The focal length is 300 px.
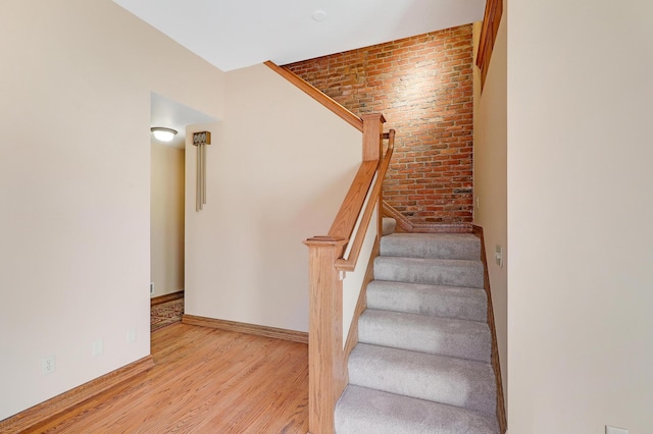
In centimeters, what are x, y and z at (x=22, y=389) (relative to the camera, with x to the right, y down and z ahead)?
(-186, 106, 183)

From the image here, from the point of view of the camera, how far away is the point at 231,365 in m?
2.57

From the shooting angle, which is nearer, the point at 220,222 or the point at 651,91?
the point at 651,91

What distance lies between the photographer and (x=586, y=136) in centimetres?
130

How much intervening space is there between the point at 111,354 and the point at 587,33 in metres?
3.52

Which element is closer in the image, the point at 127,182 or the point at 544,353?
the point at 544,353

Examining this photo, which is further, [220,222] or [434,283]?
[220,222]

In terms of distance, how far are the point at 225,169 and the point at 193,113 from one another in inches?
26.2

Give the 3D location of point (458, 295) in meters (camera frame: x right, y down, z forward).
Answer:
(0.94, 0.56, 2.13)

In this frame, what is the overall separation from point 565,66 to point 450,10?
1571 mm

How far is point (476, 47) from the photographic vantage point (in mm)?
2984

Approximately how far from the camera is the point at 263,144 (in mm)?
3256

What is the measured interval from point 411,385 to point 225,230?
8.18ft

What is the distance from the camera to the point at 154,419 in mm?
1873

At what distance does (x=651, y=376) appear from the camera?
1219 millimetres

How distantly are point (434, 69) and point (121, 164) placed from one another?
11.5 feet

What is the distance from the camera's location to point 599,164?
128 cm

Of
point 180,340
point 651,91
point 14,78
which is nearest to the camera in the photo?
point 651,91

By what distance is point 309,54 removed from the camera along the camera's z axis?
3.19m

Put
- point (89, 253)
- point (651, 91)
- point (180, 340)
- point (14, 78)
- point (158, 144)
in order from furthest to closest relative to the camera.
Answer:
1. point (158, 144)
2. point (180, 340)
3. point (89, 253)
4. point (14, 78)
5. point (651, 91)

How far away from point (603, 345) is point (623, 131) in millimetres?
912

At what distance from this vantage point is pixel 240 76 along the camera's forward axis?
338cm

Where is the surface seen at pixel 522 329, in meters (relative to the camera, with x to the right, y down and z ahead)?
(0.91, 0.52, 1.38)
